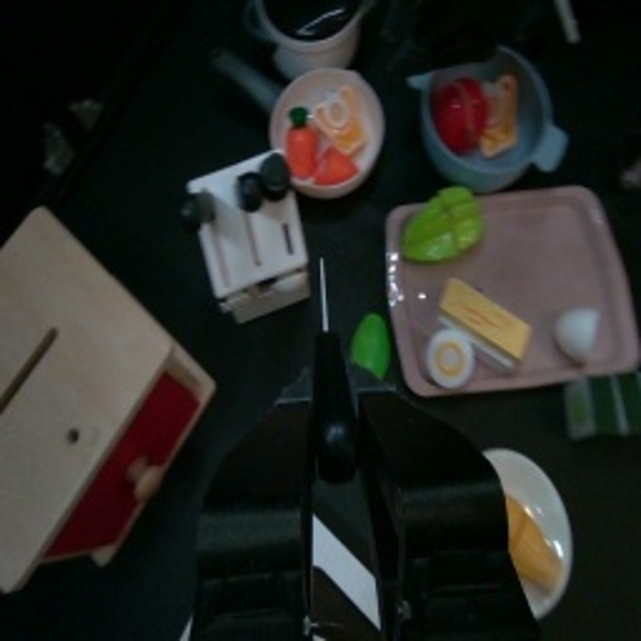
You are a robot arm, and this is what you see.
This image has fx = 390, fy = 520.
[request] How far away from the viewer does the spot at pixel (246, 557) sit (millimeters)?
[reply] 70 mm
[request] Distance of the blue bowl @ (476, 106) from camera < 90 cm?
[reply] yes
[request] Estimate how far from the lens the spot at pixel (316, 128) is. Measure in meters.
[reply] 0.399 m
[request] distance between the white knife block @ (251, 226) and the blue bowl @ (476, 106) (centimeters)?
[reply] 24.8 cm
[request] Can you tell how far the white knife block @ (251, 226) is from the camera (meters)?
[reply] 0.277 m
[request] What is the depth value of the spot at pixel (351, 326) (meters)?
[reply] 0.371 m
